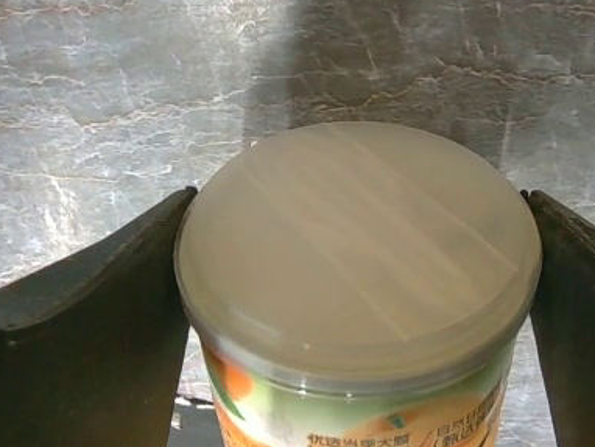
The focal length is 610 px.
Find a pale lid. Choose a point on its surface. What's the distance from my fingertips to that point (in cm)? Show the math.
Where the fingertips would meet: pixel (361, 212), depth ~ 14.9 cm
Pale lid: pixel (357, 257), depth ~ 11.9 cm
Forward = object depth - fingertip depth = 11.9 - 14.9 = -3.0 cm
Right of the fingertips ~ 0.0 cm
Down from the fingertips ~ 0.5 cm
Straight-line distance = sqrt(forward**2 + right**2 + down**2) = sqrt((-3.0)**2 + 0.0**2 + 0.5**2) = 3.0 cm
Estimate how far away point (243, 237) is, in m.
0.121
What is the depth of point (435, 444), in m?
0.117
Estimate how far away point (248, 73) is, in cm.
15.7
